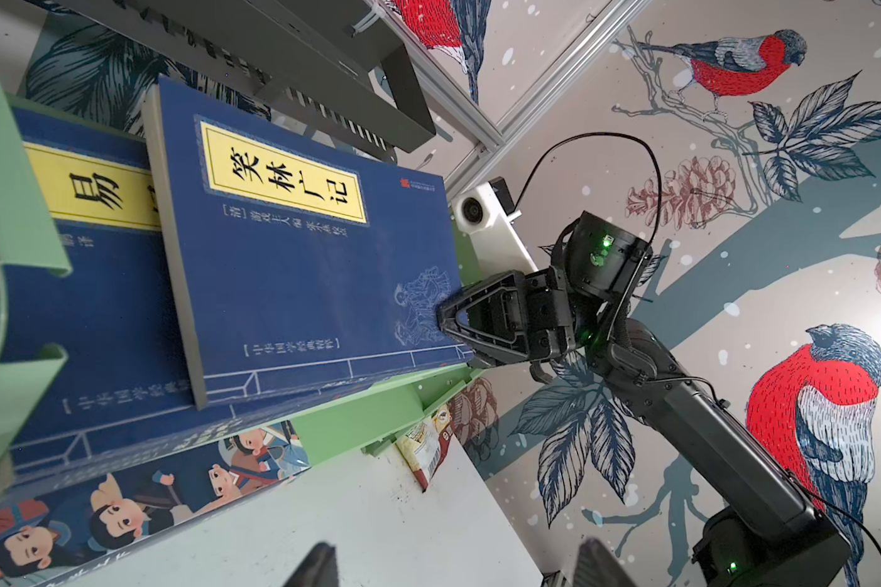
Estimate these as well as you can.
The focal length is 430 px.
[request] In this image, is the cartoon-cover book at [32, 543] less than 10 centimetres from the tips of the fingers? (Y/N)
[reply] N
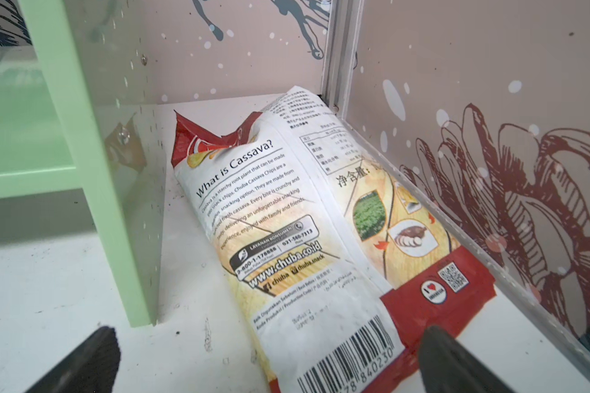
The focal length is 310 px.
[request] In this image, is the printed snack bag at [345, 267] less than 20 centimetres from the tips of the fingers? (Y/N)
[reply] Y
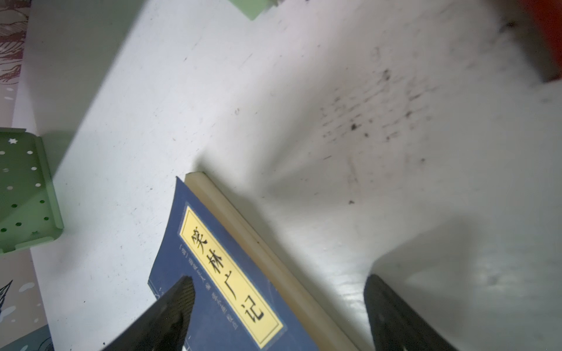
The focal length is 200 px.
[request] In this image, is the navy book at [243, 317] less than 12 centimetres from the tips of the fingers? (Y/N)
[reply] Y
